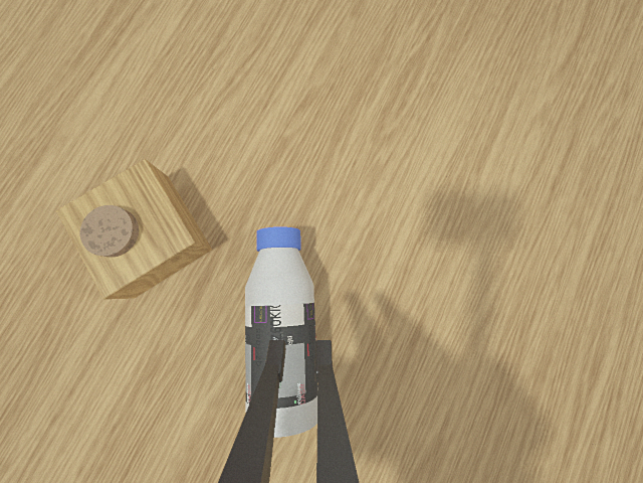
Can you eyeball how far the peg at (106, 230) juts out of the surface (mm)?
7

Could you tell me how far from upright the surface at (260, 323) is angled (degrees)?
65

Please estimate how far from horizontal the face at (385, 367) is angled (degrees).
0

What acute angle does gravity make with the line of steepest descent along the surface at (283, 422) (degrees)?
81

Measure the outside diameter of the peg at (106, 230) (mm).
33

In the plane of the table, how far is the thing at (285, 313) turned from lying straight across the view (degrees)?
88

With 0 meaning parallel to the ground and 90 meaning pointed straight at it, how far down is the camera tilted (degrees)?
81

